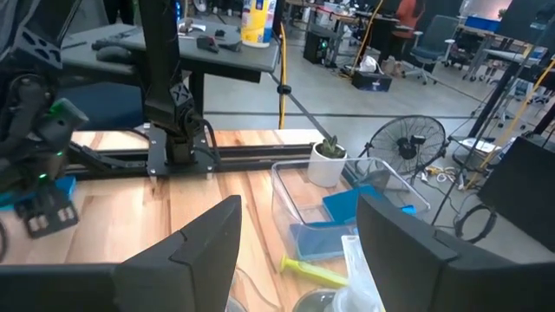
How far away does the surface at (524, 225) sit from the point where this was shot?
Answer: Estimated at 1.99 metres.
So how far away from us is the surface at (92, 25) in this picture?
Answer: Looks like 1.44 metres.
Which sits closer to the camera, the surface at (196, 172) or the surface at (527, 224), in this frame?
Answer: Going with the surface at (196, 172).
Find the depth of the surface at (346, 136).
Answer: It's about 2.90 metres away.
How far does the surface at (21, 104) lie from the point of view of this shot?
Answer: It's roughly 0.25 metres from the lens.
